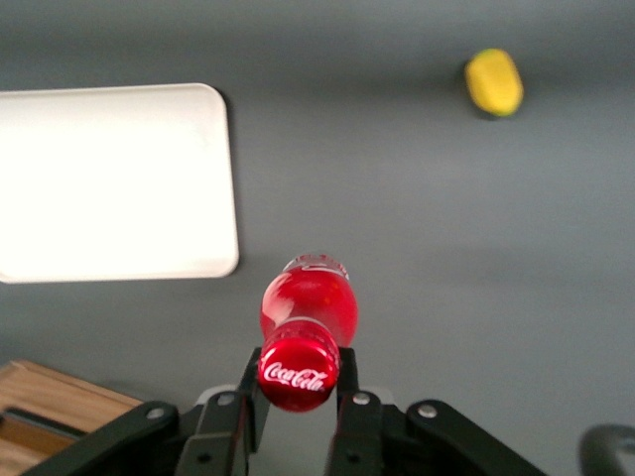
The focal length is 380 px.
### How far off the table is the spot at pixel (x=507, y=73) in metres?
0.046 metres

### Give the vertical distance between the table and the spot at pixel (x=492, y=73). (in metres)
0.044 metres

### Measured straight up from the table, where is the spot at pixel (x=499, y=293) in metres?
0.000 metres

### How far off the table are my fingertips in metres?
0.397 metres

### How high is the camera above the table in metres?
0.538 metres

